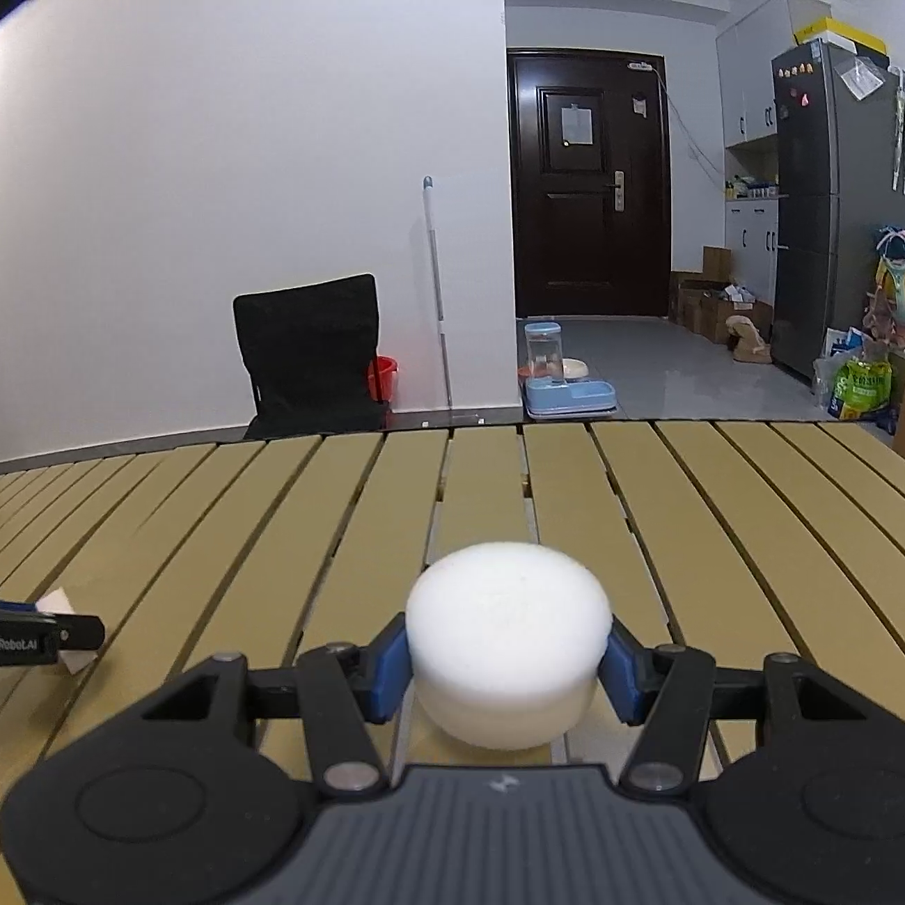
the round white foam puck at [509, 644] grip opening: 5 centimeters
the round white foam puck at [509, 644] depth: 11 centimeters
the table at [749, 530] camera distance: 30 centimeters
